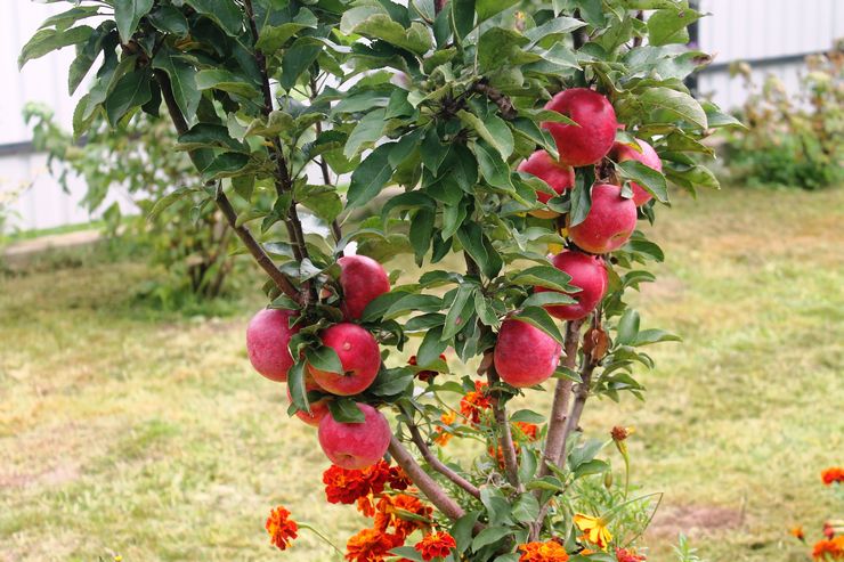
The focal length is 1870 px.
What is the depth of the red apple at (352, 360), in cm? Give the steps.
Endpoints: (308, 366), (380, 366)
True size ~ 6.9 cm
Size in pixels = 380 - 308 = 72 px
Depth = focal length * true size / size in pixels = 1870 * 6.9 / 72 = 179.2 cm
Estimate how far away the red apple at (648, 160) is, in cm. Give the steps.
Endpoints: (618, 141), (649, 200)
True size ~ 6.6 cm
Size in pixels = sqrt((649 - 618)**2 + (200 - 141)**2) = 67 px
Depth = focal length * true size / size in pixels = 1870 * 6.6 / 67 = 184.2 cm
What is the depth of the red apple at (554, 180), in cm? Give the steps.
Endpoints: (544, 150), (545, 219)
True size ~ 6.7 cm
Size in pixels = sqrt((545 - 544)**2 + (219 - 150)**2) = 69 px
Depth = focal length * true size / size in pixels = 1870 * 6.7 / 69 = 181.6 cm
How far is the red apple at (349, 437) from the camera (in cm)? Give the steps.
Endpoints: (317, 435), (391, 435)
True size ~ 7.2 cm
Size in pixels = 391 - 317 = 74 px
Depth = focal length * true size / size in pixels = 1870 * 7.2 / 74 = 181.9 cm
